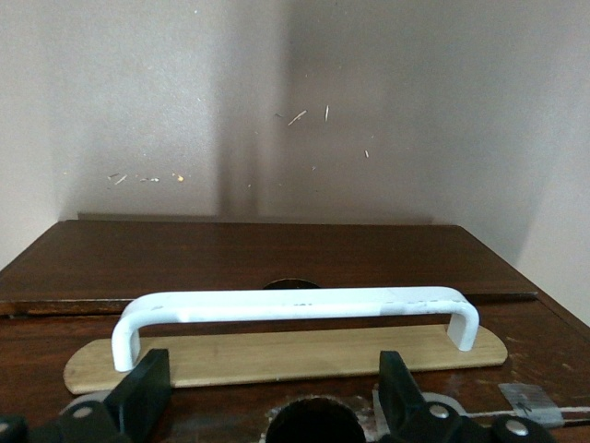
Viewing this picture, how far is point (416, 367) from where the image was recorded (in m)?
0.163

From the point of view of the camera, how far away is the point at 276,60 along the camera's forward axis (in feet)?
0.825

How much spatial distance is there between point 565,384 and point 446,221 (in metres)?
0.182

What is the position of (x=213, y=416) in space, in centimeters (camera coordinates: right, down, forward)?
(-3.3, 7.4, 13.7)

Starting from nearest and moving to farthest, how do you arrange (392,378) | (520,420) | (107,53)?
1. (520,420)
2. (392,378)
3. (107,53)

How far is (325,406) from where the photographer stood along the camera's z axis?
147 millimetres

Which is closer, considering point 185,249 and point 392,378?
point 392,378

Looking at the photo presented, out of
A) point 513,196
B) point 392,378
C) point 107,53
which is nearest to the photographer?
point 392,378

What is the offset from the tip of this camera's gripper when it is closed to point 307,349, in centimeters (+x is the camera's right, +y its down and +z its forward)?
(1.5, -0.4, 0.3)

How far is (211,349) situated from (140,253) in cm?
10.3

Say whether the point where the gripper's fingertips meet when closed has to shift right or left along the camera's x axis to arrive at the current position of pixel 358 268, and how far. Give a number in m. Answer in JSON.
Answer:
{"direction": "right", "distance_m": 0.051}

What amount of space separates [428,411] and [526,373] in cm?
9.8

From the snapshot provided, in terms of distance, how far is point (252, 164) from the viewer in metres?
0.281

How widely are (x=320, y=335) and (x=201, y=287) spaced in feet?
0.246

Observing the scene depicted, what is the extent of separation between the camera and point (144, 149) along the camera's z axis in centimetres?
26.4

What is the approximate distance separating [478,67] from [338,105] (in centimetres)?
11.3

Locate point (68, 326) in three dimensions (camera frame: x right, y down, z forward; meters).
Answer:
(-0.114, 0.050, 0.176)

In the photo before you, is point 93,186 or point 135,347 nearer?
point 135,347

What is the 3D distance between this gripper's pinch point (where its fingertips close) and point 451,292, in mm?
90

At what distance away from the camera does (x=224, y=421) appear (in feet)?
0.446

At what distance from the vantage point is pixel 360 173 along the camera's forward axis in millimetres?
297

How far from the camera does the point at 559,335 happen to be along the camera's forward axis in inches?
7.83

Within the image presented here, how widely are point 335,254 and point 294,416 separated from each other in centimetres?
12.9

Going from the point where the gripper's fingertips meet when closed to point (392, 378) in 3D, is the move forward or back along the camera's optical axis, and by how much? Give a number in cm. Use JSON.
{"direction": "back", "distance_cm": 3.8}

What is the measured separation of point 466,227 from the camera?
1.100 feet

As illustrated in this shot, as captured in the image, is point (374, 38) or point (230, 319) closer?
point (230, 319)

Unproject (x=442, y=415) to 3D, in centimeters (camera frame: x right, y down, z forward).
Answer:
(4.1, 5.4, 10.1)
